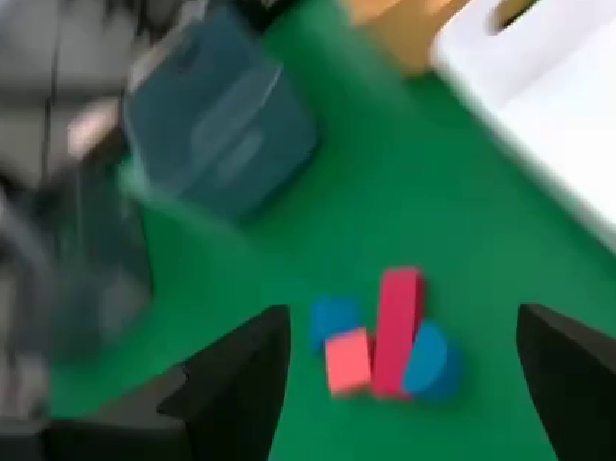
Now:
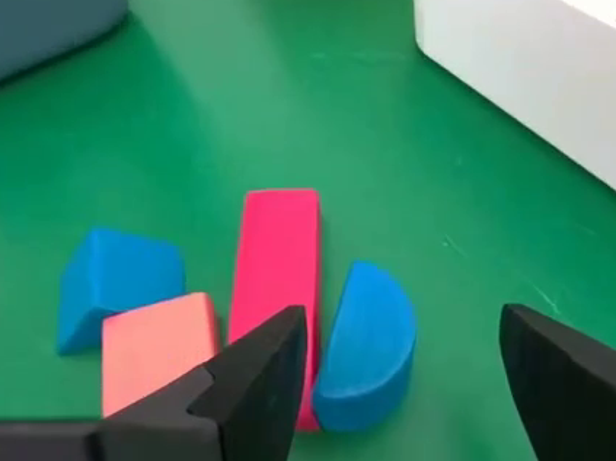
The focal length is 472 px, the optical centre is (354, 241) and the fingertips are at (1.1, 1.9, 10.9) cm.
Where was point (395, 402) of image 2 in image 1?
[452, 387]
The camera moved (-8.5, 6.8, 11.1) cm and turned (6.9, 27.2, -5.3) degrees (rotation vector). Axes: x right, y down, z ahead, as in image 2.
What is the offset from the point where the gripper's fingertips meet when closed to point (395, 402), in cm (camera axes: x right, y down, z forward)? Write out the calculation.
Same point in image 1: (452, 387)
Lens distortion: small
Without the rotation = (452, 387) rotated by (-6.9, -27.2, 5.3) degrees = (204, 455)
Parallax in x = 204 - 395 = -191 px
Pixels from centre = 204 - 354 = -150 px
Depth = (focal length × move right - pixels from centre × move ahead) / parallax = (472 × (-8.5) - (-150) × 11.1) / (-191) = (-4012 - (-1665)) / (-191) = -2347 / (-191) = 12.3 cm
Right of the camera = (x - centre x) × depth / focal length = (395 - 354) × 12.3 / 472 = 1.1 cm
Down from the camera = (y - centre y) × depth / focal length = (402 - 241) × 12.3 / 472 = 4.2 cm
From the fingertips = (right, down, depth) - fingertips = (1.1, 4.2, 12.3) - (1.1, 1.9, 10.9) = (0.0, 2.3, 1.4) cm
Between the fingers? no
